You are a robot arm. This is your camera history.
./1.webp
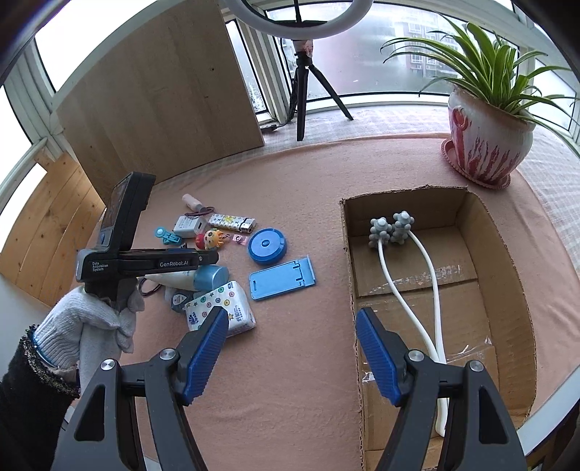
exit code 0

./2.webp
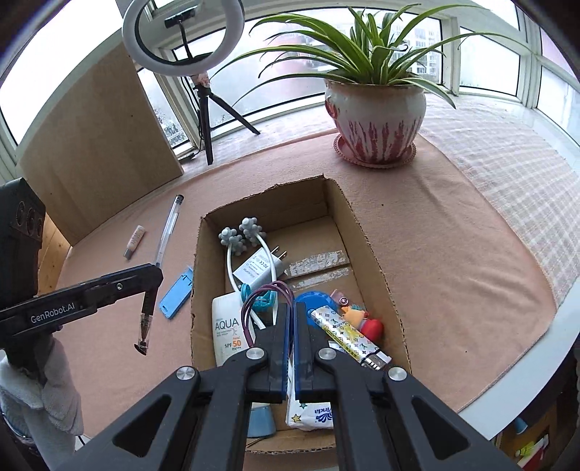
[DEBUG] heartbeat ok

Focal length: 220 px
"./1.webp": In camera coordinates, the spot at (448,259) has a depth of 21.3 centimetres.
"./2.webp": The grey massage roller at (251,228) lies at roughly 24.7 centimetres from the camera.
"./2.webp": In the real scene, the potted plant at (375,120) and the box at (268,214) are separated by 18.8 centimetres, point to point.
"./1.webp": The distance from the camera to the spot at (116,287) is 16.6 centimetres.
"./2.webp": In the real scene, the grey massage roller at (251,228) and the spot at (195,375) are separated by 19.9 centimetres, point to point.
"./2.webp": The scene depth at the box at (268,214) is 27.1 centimetres.
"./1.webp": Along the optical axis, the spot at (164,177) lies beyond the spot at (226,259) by 18.6 centimetres.
